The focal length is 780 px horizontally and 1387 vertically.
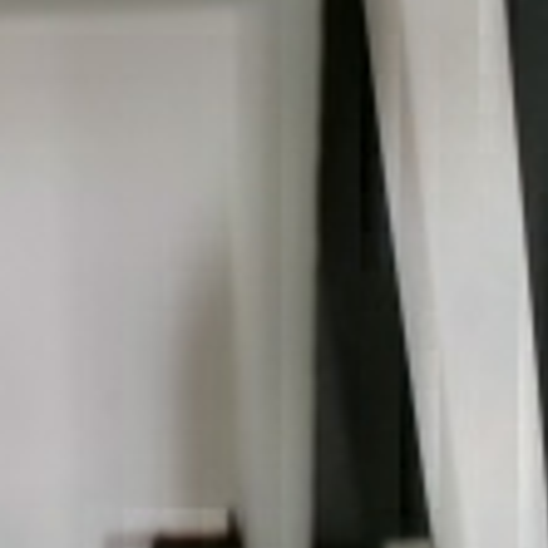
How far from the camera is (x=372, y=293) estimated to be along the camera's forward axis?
0.202 meters

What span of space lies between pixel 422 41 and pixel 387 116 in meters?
0.027

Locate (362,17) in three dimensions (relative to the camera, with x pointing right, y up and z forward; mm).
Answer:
(21, 34, 185)

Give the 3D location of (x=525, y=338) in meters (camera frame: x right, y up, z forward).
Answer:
(0.055, -0.008, 0.177)

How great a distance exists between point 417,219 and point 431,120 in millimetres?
16

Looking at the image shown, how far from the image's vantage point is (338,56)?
0.186 meters

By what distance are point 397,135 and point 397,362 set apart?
0.142ft

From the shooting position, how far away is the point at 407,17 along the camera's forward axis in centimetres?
15.5

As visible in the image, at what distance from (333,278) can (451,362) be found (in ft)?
0.116

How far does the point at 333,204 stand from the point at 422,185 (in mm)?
34

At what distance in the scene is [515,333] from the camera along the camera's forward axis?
17.6cm

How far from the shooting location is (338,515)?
216 millimetres

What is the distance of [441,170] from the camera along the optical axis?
0.164m

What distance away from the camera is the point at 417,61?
0.516 feet

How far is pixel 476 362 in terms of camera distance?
176 mm

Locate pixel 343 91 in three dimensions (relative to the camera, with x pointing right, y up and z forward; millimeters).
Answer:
(17, 25, 188)

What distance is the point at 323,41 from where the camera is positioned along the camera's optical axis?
18.5 centimetres
